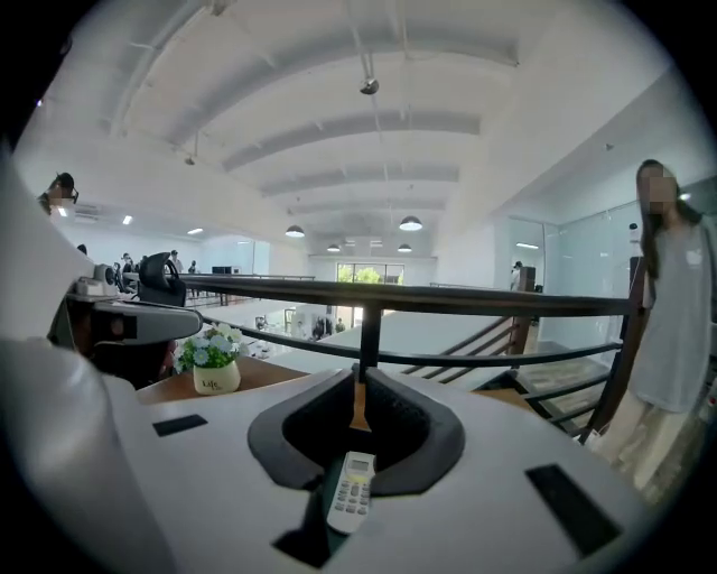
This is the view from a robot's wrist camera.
How far from the camera would you say the spot at pixel [400, 192] is?
Answer: 4.41 meters
How far from the camera would you say the spot at pixel [393, 160] is?
Answer: 3.27 meters
How far from the camera would you say the spot at pixel [383, 183] is?
Answer: 4.03 meters
How far from the camera would you say the spot at pixel [499, 349] is?
Answer: 1.69 meters
How far from the camera would you say the spot at pixel [324, 286] is?
Answer: 0.54 meters
